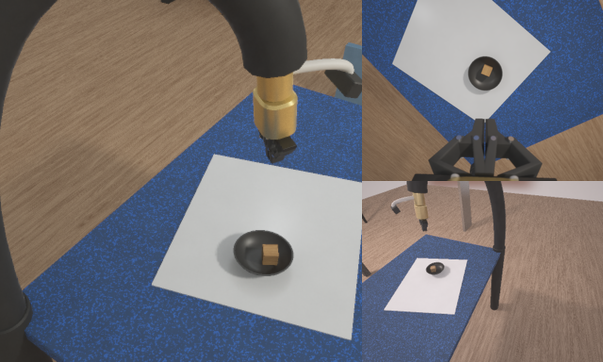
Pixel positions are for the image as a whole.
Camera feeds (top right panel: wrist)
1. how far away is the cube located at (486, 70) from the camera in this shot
328 millimetres
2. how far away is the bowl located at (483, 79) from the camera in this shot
366 millimetres
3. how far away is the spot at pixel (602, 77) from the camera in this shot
335 millimetres
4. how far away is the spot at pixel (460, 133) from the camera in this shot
459 millimetres
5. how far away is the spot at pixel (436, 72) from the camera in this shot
378 millimetres
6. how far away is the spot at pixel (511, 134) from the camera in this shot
438 millimetres
